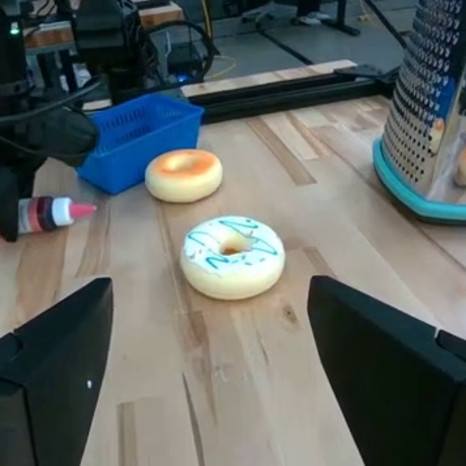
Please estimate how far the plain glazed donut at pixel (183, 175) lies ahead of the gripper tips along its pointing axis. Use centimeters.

32.9

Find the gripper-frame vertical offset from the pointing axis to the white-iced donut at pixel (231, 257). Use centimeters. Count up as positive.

-7.6

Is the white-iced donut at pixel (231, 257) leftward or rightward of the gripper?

right

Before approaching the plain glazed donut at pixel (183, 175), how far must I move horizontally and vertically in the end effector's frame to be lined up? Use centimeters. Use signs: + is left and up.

0.7, -4.6

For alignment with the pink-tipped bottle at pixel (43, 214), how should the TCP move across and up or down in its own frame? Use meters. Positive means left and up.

0.145, -0.079

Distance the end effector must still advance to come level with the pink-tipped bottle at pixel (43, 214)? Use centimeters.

30.3

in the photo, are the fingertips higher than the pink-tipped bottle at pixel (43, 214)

no

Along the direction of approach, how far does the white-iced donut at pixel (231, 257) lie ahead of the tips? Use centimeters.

19.5

